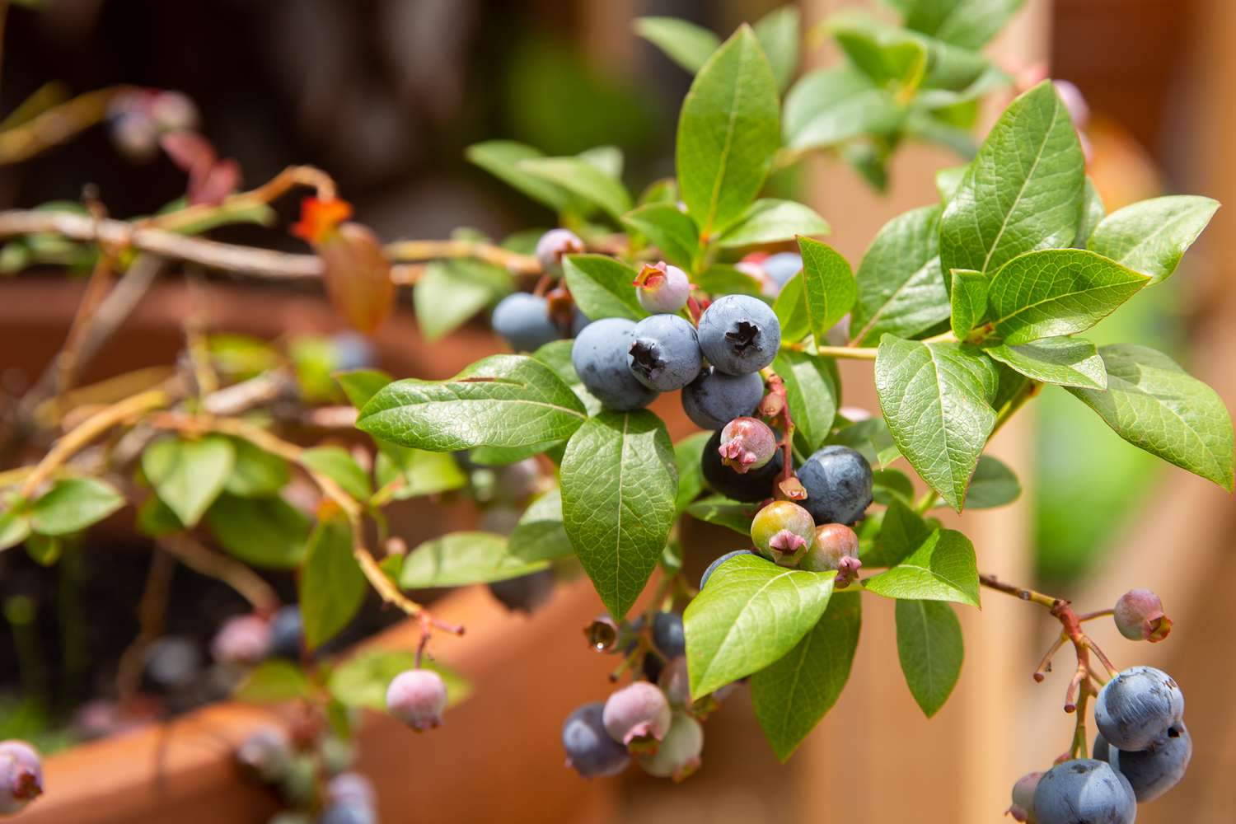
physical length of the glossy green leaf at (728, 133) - 4 cm
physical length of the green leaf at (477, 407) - 4 cm
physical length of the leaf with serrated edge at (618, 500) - 3 cm
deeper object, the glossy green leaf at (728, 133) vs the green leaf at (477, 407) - the glossy green leaf
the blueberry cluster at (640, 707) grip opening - 3 cm
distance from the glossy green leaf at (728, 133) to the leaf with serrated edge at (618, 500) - 8 cm
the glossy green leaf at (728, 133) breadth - 2 cm
